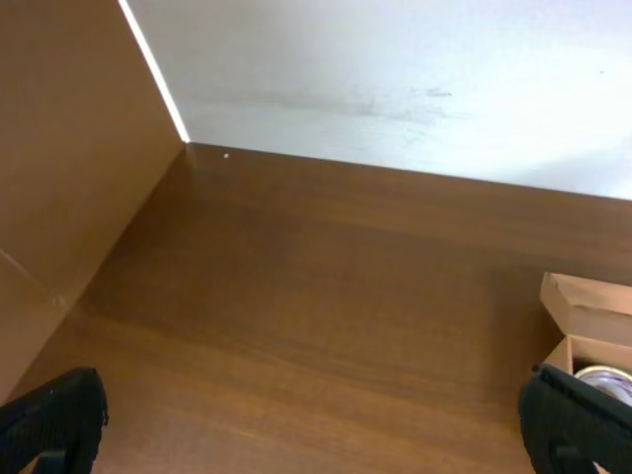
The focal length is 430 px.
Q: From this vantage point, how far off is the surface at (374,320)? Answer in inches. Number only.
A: 24.8
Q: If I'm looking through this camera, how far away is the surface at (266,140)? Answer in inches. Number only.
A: 34.3
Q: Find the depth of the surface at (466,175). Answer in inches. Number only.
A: 30.9
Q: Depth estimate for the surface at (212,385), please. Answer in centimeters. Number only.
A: 59.8
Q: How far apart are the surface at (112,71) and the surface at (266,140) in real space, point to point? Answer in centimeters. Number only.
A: 29.7
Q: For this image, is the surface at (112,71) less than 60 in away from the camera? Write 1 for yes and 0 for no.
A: 1
